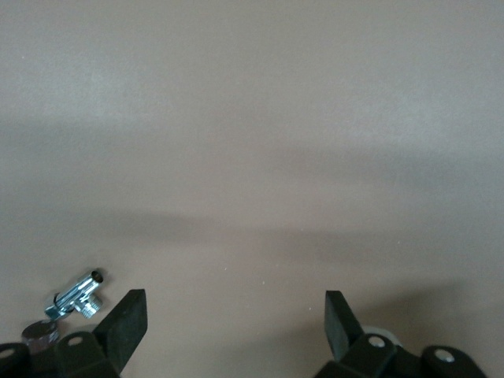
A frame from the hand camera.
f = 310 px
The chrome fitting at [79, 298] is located 8 inches from the end effector's fingertips.
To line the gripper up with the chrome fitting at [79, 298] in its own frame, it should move 6 inches to the left and 2 inches down.
